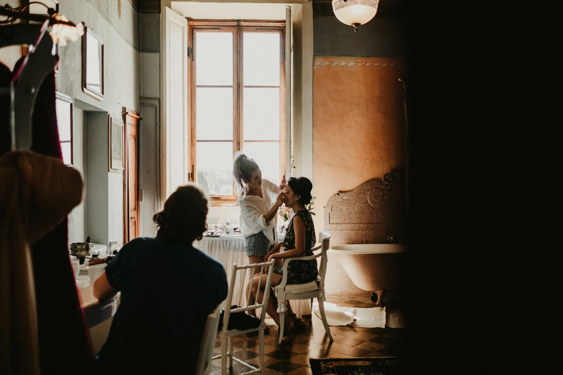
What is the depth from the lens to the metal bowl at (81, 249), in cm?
296.1
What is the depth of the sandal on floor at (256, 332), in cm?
384.0
